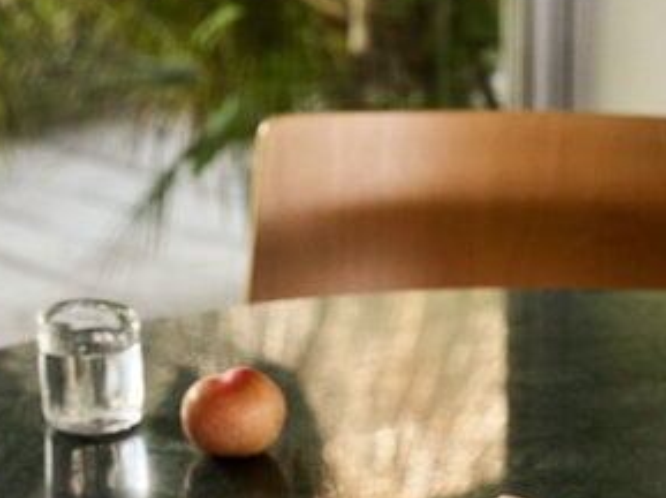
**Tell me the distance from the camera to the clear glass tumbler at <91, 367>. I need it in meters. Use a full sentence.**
The distance between the lens and the clear glass tumbler at <91, 367> is 2.20 m.

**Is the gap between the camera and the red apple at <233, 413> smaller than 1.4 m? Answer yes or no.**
no

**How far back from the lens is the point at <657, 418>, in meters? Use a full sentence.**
From where the picture was taken, the point at <657, 418> is about 2.23 m away.

